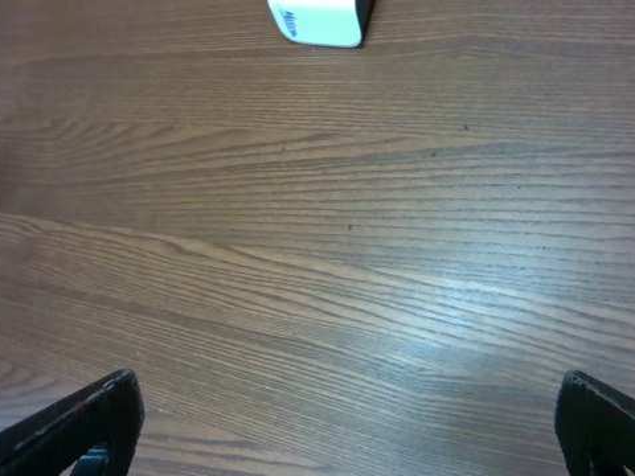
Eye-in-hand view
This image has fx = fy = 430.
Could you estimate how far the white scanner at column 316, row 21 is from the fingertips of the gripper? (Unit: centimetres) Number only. 38.4
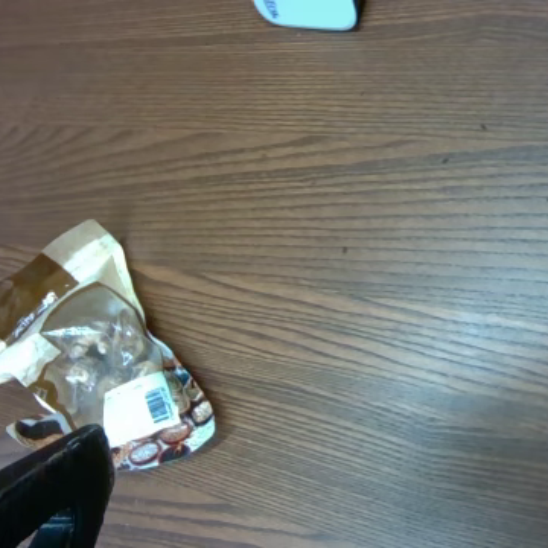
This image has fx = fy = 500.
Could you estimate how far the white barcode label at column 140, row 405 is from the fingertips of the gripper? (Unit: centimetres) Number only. 30.2
